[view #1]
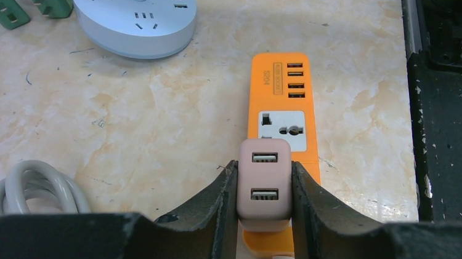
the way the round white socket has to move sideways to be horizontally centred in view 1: right.
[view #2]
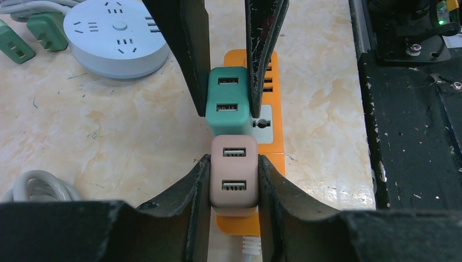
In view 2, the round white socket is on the left.
